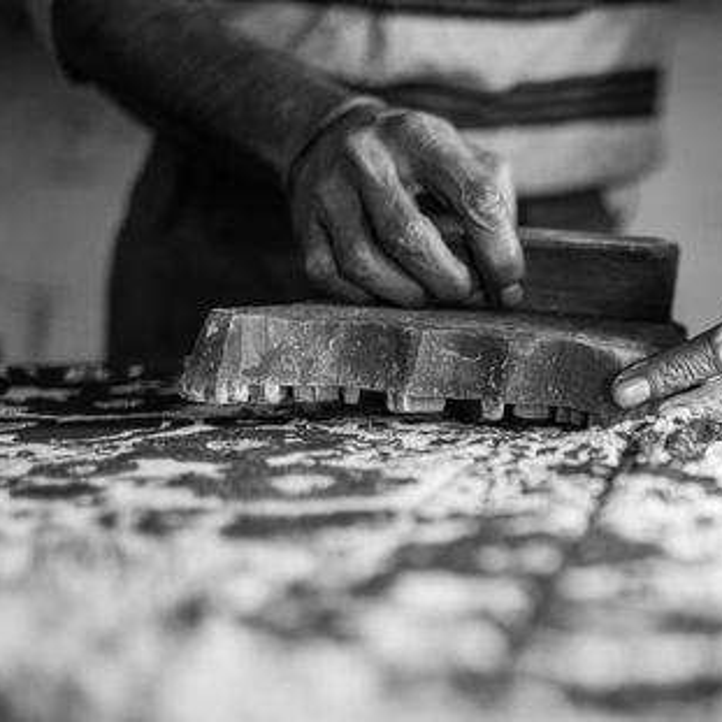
the carved wooden mold near (x=419, y=361) depth value ... 93.5 centimeters
longest extent of the carved wooden mold near (x=419, y=361) ... 23.0 centimeters
